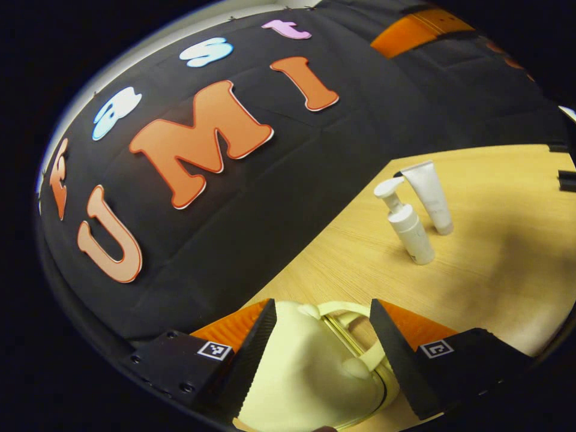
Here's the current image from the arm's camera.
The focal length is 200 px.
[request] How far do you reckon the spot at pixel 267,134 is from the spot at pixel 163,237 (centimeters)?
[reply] 50.3 cm
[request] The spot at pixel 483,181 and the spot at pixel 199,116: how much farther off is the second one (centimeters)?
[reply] 19.5 cm
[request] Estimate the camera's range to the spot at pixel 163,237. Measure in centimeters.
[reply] 53.3 cm
